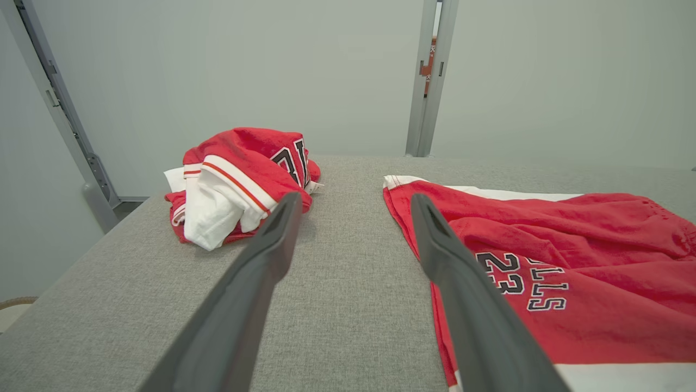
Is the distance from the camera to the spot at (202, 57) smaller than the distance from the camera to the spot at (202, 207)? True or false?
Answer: False.
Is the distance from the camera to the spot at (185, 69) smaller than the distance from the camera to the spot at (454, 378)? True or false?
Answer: False.
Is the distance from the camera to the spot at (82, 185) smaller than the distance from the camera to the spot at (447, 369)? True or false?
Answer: False.
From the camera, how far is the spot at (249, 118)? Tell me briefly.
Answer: 75.0cm from the camera.
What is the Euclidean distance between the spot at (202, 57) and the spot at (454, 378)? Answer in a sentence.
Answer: They're about 80.8cm apart.
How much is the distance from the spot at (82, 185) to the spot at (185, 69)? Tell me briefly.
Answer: approx 37.5cm
